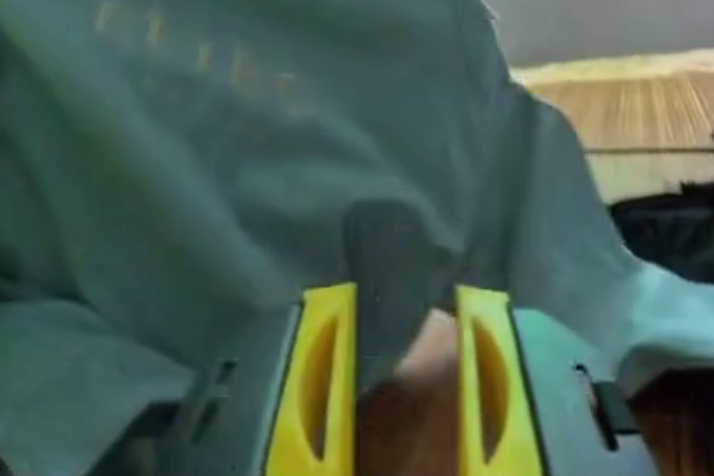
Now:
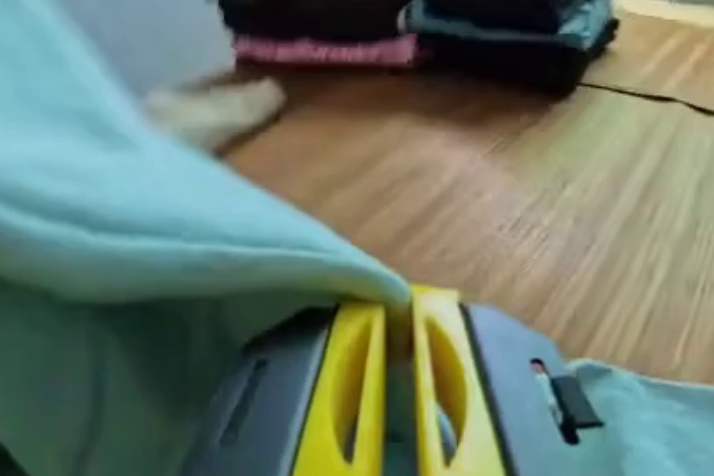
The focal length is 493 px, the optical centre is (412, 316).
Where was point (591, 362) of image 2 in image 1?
hidden
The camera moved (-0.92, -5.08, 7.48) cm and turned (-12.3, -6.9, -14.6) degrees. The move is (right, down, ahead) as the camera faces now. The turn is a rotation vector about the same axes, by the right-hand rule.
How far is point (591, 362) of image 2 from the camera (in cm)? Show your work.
In image 1: hidden, so can't triangulate
Estimated depth ≈ 32.7 cm
